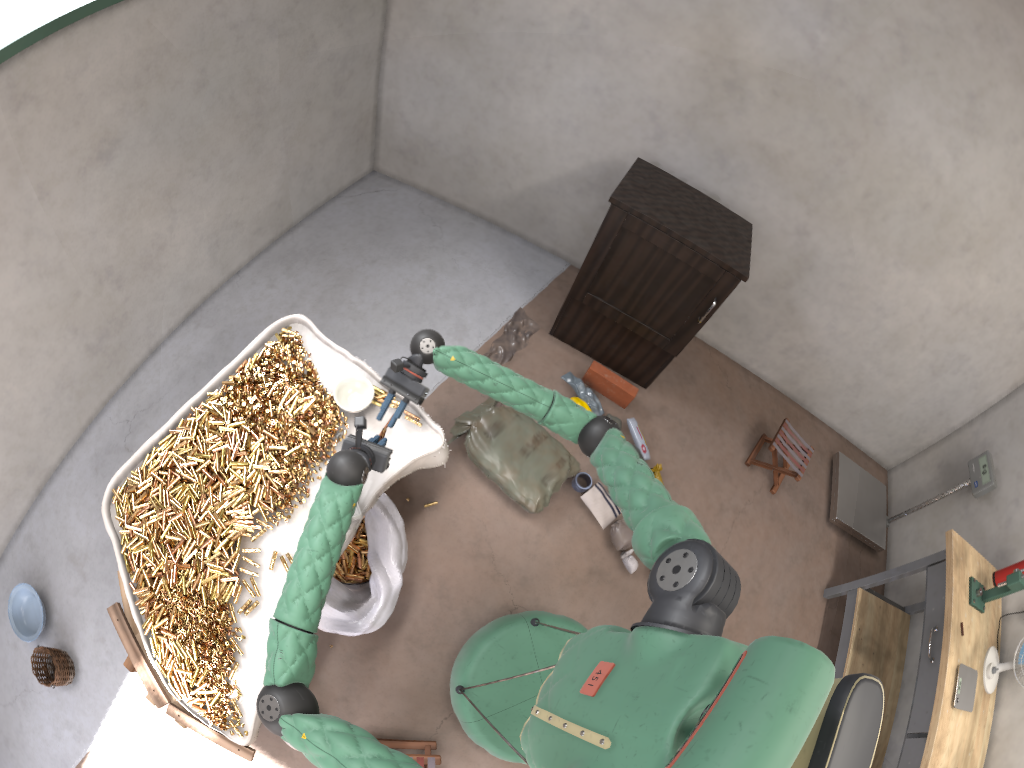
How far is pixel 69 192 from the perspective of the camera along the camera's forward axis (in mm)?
830

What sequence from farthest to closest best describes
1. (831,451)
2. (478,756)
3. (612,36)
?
(831,451) > (612,36) > (478,756)

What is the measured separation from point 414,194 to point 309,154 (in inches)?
28.03

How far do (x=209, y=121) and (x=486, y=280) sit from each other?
150.0 cm

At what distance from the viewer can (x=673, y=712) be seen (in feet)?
1.39

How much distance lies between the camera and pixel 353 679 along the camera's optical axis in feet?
3.89

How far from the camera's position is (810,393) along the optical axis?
2.22 metres

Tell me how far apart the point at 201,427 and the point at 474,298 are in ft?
4.54

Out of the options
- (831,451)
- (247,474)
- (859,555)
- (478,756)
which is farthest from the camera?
(831,451)

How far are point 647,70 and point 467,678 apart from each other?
2279 mm

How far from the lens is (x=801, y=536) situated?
1849 mm

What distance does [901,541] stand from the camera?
1841 millimetres

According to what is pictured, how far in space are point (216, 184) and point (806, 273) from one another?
267.2 cm

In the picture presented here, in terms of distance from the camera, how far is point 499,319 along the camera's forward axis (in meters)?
2.09

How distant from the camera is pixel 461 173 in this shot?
2278 mm

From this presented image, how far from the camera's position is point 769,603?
5.348 feet

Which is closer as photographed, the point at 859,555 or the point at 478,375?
the point at 478,375

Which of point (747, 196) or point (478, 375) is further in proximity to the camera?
point (747, 196)

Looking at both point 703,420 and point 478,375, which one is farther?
point 703,420

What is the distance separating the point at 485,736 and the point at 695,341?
84.23 inches

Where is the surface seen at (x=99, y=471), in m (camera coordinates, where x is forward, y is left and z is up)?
(1.245, 1.674, -0.355)

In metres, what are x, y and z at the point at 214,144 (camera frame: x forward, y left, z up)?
(1.328, 1.185, 0.954)

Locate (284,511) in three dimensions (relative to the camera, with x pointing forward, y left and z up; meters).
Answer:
(1.020, 0.586, -0.329)
